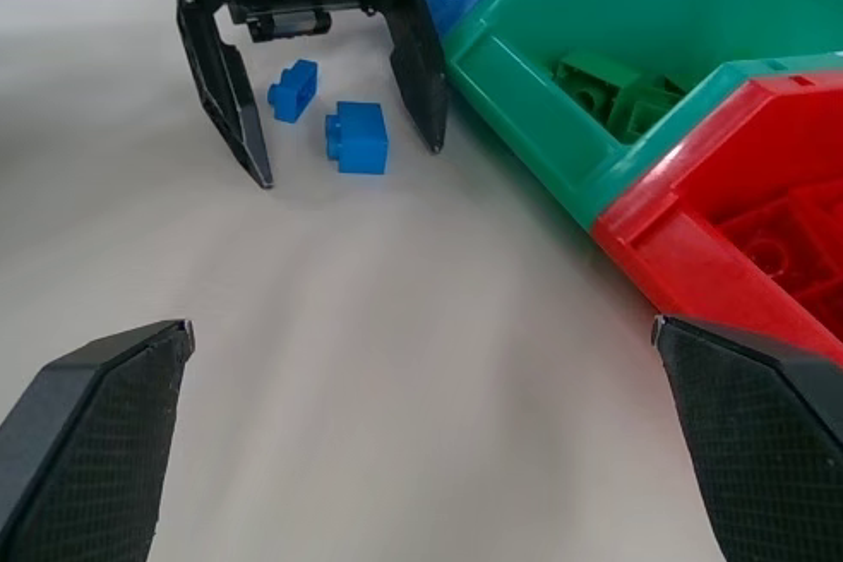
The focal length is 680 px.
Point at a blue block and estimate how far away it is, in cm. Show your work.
Location: (357, 134)
Endpoints: (326, 137), (388, 137)
Apparent size = 388 - 326 = 62 px
True size ≈ 2.6 cm
Distance = focal length × true size / apparent size = 680 × 2.6 / 62 = 28.5 cm
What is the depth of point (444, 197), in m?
0.270
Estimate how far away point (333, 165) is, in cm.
28.1
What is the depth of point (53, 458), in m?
0.062
